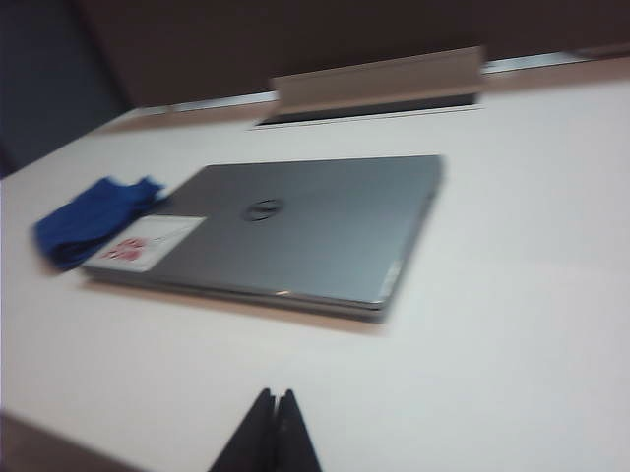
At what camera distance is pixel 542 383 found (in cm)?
24.2

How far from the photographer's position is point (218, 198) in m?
0.51

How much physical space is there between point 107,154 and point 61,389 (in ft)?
2.04

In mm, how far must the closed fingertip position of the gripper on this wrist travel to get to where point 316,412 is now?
178

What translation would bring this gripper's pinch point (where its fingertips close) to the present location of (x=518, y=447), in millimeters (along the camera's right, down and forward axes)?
(104, 66, 121)

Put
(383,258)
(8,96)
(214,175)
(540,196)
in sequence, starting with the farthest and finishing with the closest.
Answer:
(8,96)
(214,175)
(540,196)
(383,258)

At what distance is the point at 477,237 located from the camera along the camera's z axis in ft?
1.19

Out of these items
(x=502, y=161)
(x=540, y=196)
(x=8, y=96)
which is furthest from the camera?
(x=8, y=96)

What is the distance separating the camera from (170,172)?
2.236ft

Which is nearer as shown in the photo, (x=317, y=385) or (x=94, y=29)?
(x=317, y=385)

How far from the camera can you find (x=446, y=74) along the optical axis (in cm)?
68.3

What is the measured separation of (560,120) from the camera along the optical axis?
503 millimetres

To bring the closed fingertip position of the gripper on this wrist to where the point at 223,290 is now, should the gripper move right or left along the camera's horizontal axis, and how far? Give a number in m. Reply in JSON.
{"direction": "left", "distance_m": 0.070}

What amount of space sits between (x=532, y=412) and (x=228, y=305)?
0.23 meters

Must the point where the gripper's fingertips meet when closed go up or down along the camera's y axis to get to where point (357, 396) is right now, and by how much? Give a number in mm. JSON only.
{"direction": "down", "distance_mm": 58}

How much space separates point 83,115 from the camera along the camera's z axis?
3.03 meters

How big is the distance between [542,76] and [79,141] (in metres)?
0.93

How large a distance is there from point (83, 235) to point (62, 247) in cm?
3.6

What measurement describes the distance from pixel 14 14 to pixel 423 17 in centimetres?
291.6

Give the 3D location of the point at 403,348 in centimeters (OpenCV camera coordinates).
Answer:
(5.2, 7.3, 28.5)

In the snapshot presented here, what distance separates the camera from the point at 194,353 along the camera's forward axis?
32.8cm

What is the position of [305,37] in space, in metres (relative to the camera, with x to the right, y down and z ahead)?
(-0.026, -0.337, 0.769)

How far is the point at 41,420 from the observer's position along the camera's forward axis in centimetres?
30.8

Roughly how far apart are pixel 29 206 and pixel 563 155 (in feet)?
2.45

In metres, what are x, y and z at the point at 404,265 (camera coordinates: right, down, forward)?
(0.066, 0.024, 0.352)

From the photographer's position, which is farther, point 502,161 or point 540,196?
point 502,161

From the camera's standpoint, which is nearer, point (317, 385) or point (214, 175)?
point (317, 385)
